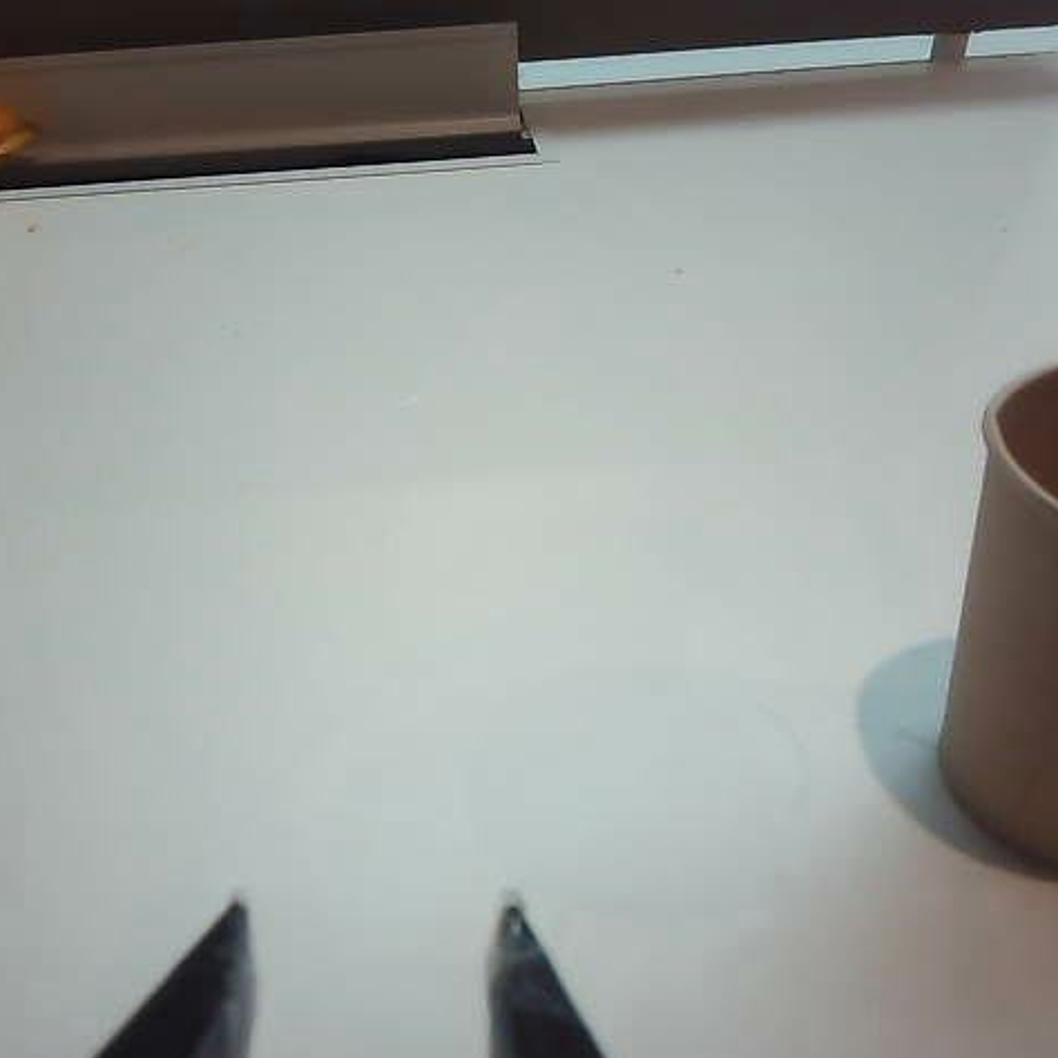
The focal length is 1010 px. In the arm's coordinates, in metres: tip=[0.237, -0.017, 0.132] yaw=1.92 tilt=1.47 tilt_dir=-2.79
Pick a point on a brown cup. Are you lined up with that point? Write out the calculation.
Brown cup: at (1056, 724)
Going straight down, the gripper lands: below the image
Offset right in the image ≈ 0.119 m
Offset up in the image ≈ 0.090 m
Image right, in the arm's axes = (cos(yaw), sin(yaw)) = (cos(1.92), sin(1.92)) = (-0.342, 0.940)
Image up, in the arm's axes = (-sin(yaw), cos(yaw)) = (-0.940, -0.342)
Move = offset right × image right + offset up × image up = 0.119 × (-0.342, 0.940) + 0.090 × (-0.940, -0.342) = (-0.125, 0.081) m
Target = tip + move = (0.237, -0.017) + (-0.125, 0.081) = (0.112, 0.064) m
Length of the move = √((-0.125)² + 0.081²) = 0.149 m
Lined up (within 0.02 m)? 0.149 ≥ 0.02, so no
